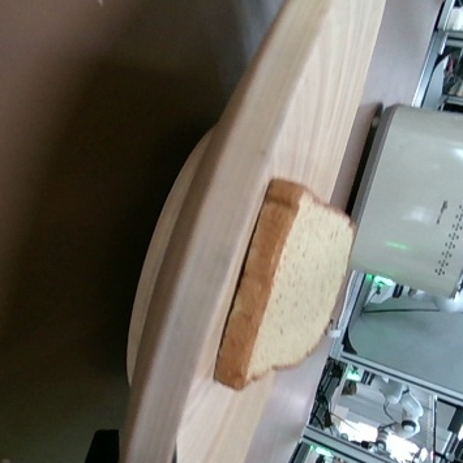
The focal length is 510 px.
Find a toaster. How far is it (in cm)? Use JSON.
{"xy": [431, 201], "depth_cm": 66.7}
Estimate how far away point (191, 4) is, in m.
0.177
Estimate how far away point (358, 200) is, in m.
0.716
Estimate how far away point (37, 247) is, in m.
0.143
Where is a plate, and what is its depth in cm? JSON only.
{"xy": [295, 148], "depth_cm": 23.6}
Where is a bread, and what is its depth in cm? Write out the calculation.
Location: (287, 284)
Endpoints: (262, 376), (316, 197)
Size in the image = sqrt((316 - 262)^2 + (376 - 197)^2) = 187 px
Actual size ≈ 7.3 cm
Distance from the camera = focal length * actual size / size in the image = 510 * 7.3 / 187 = 19.9 cm
